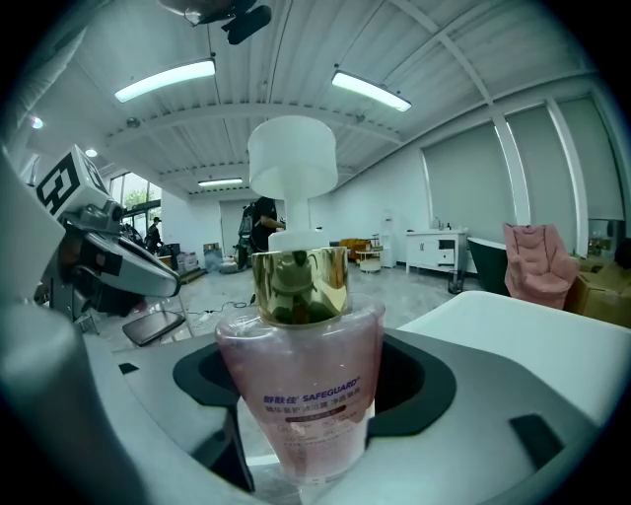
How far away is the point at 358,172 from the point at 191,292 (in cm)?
500.2

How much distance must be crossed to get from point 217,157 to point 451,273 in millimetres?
4949

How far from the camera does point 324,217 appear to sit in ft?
17.30

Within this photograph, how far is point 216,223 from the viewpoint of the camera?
4.53 meters

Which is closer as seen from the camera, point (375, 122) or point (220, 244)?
point (375, 122)

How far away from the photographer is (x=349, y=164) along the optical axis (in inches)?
149.62

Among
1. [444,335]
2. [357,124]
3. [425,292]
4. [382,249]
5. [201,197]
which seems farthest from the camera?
[201,197]

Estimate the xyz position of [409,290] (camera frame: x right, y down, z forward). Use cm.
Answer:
(129.3, 52.1, 180.6)

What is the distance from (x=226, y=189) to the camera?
4494mm

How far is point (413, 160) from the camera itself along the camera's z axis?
2.48m

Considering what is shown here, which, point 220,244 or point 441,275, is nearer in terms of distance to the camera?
point 441,275

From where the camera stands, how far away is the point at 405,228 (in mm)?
2976

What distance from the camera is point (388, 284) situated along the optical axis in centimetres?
214.6

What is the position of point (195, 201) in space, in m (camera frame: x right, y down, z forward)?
(-4.107, -1.747, 4.182)

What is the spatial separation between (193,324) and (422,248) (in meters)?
3.39

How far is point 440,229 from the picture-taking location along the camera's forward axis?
2.20m

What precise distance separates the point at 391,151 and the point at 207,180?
4.44 m

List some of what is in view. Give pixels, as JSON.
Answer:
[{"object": "pink Safeguard pump bottle", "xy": [301, 385]}]
